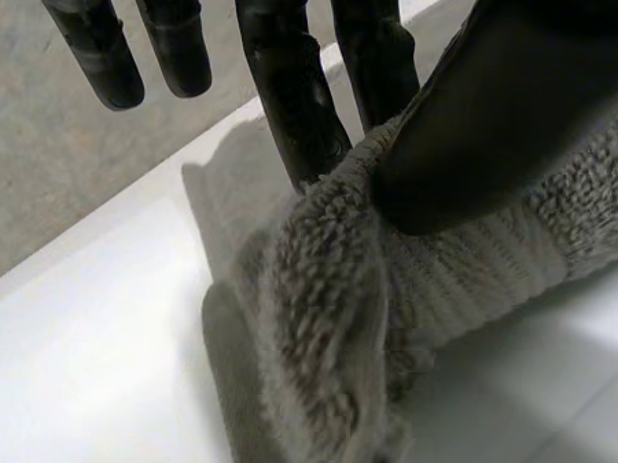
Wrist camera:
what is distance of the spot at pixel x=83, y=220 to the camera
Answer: About 57.0 centimetres
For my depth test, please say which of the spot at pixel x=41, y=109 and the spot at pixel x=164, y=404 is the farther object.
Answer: The spot at pixel x=41, y=109
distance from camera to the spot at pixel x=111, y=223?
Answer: About 49.6 centimetres
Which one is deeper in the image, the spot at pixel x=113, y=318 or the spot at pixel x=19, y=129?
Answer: The spot at pixel x=19, y=129
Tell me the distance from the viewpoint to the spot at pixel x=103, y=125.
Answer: About 56.9 centimetres
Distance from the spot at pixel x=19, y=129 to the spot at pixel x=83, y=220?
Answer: About 10.3 centimetres
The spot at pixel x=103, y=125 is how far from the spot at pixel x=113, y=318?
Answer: About 33.7 centimetres
